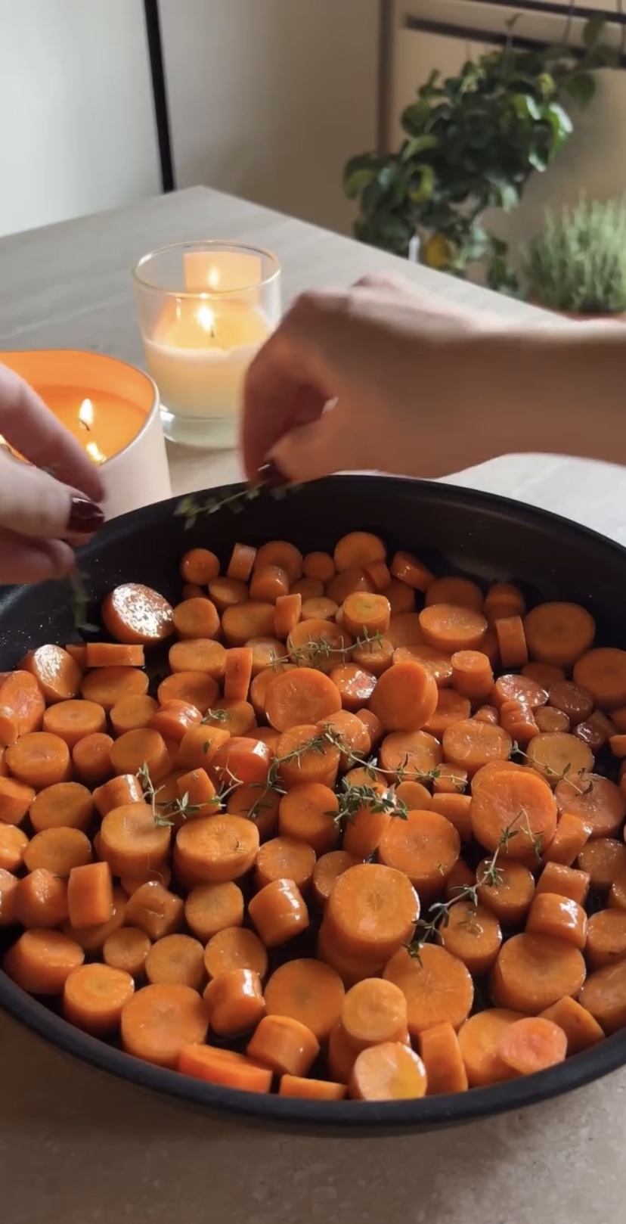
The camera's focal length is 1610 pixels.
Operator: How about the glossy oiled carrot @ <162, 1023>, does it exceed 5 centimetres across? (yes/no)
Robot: No
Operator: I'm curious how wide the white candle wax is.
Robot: 6 centimetres
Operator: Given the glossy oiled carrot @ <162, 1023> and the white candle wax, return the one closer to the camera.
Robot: The glossy oiled carrot
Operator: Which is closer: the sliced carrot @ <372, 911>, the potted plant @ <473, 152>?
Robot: The sliced carrot
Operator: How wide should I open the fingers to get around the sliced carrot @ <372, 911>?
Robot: 3 centimetres
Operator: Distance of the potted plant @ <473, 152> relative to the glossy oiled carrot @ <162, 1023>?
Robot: 93 centimetres
